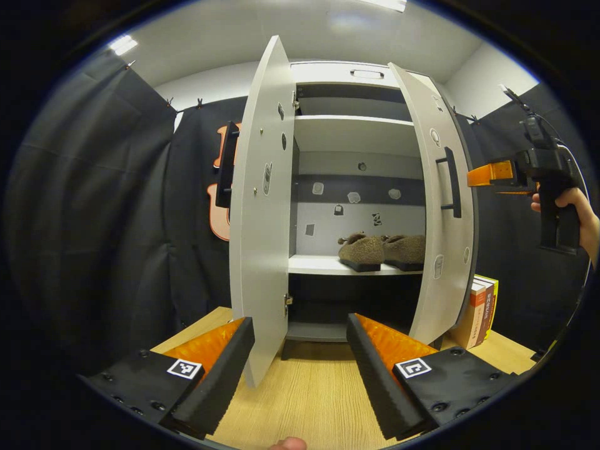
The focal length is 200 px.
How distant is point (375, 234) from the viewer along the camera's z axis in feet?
2.317

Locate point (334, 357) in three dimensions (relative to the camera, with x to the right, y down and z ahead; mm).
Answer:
(111, 472, 496)

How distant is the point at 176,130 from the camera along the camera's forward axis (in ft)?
3.084

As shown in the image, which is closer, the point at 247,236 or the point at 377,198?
the point at 247,236

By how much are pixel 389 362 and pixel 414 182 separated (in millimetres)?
778

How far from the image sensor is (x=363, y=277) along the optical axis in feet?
2.334

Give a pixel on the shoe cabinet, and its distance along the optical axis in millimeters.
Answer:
(357, 134), 556 millimeters

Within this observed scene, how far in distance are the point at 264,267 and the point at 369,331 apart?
0.206 m

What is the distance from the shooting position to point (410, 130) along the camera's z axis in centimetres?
45.3

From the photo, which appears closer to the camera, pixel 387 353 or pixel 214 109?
pixel 387 353

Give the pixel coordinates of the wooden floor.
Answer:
[307, 399]

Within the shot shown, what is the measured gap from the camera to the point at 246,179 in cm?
21.4

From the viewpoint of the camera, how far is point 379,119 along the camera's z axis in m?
0.453

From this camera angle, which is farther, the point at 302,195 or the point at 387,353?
the point at 302,195

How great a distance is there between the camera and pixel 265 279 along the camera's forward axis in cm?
29.7

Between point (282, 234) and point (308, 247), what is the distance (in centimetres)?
35.9

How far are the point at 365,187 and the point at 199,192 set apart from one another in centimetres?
80.9

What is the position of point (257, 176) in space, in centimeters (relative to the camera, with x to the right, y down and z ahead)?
(-5.5, -7.2, 25.0)

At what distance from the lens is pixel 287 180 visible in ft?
1.389
